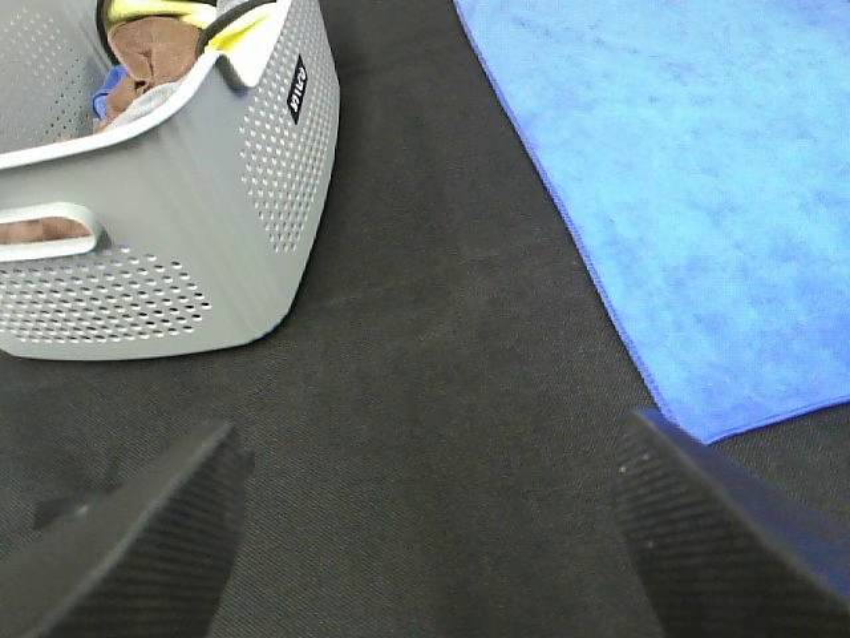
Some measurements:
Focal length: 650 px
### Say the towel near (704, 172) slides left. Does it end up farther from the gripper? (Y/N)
N.

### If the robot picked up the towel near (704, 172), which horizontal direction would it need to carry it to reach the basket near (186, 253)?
Left.

